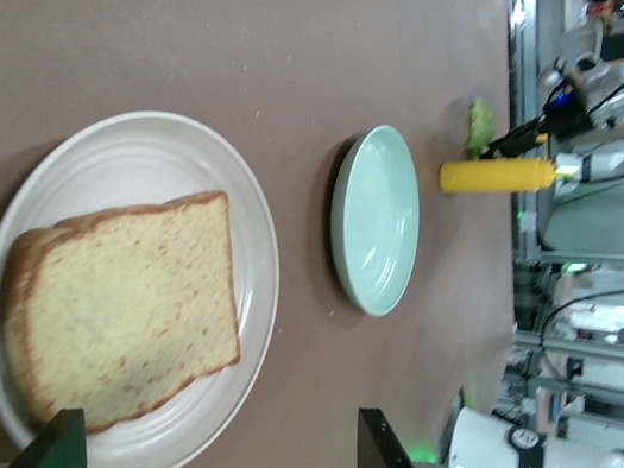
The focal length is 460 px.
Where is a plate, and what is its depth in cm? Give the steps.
Position in the image: (376, 206)
Edge pixels: (370, 314), (379, 127)
Span in the image = √((379 − 370)² + (314 − 127)²) = 187 px
Physical span ≈ 19.3 cm
Depth = focal length × physical span ÷ span in the image = 460 × 19.3 ÷ 187 = 47.5 cm
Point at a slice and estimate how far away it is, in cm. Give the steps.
Position in the image: (118, 309)
Edge pixels: (105, 211), (141, 414)
Span in the image = √((141 − 105)² + (414 − 211)²) = 206 px
Physical span ≈ 11.1 cm
Depth = focal length × physical span ÷ span in the image = 460 × 11.1 ÷ 206 = 24.8 cm
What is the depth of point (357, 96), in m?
0.482
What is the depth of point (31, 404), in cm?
20.0
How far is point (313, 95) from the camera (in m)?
0.414
